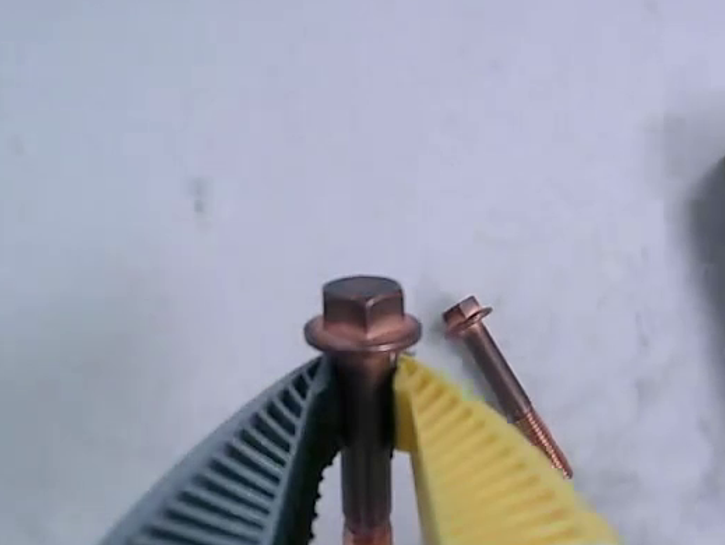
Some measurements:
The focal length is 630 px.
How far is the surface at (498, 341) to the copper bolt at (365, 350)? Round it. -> 15 centimetres
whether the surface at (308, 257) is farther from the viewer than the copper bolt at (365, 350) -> Yep
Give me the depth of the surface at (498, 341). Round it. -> 26 centimetres
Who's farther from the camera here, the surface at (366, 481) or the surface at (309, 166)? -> The surface at (309, 166)
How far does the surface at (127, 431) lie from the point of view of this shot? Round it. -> 25 centimetres
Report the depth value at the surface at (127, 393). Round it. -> 25 centimetres
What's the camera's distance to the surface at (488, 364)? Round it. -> 25 centimetres
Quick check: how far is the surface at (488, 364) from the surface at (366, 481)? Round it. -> 13 centimetres
